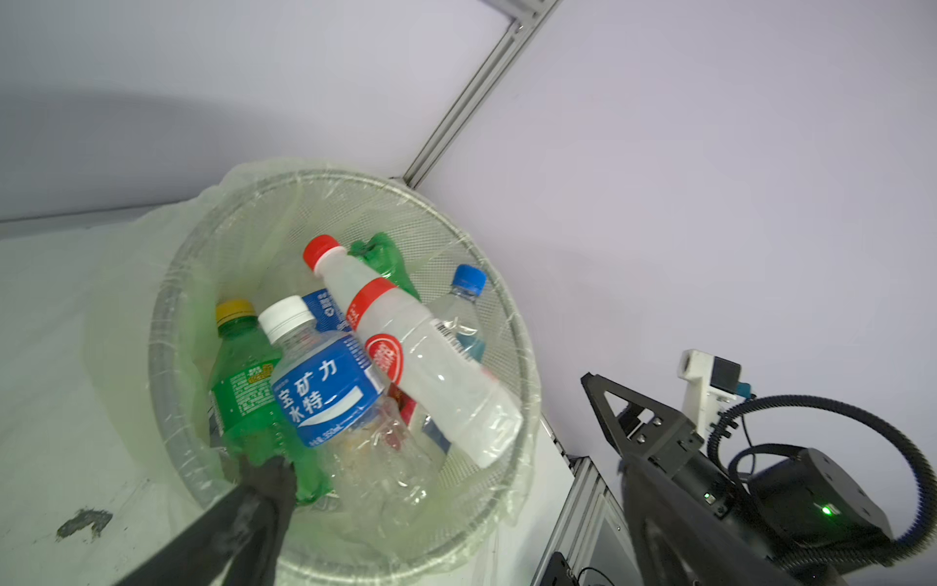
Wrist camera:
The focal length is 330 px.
| fingers to the bottle @ (421, 357) forward along the gripper's axis | 10.6 cm |
| the bottle @ (421, 357) lateral position vs fingertips | 2.5 cm left |
